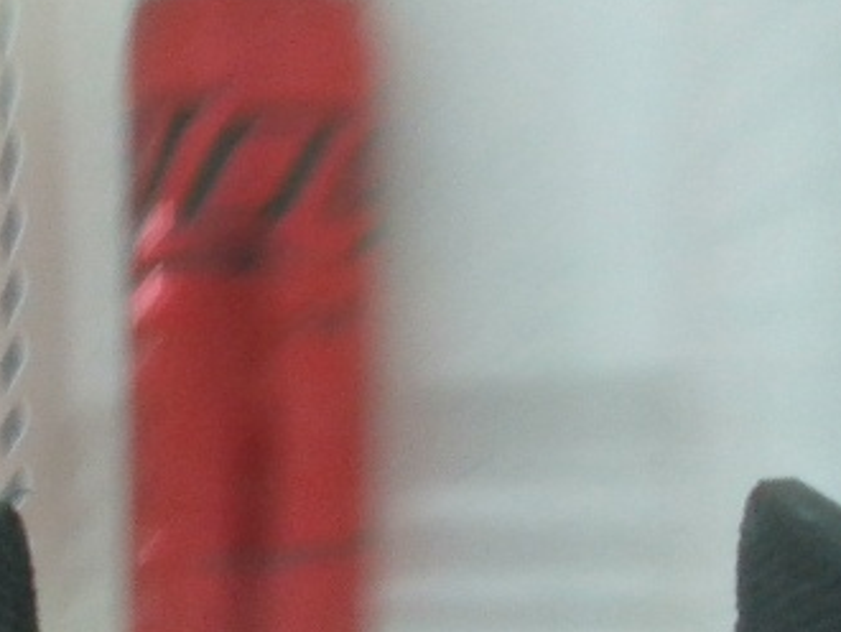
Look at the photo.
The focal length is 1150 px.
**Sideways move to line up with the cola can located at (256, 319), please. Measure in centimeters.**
left by 2.2 cm

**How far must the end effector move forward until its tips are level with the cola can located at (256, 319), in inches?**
roughly 3.9 in

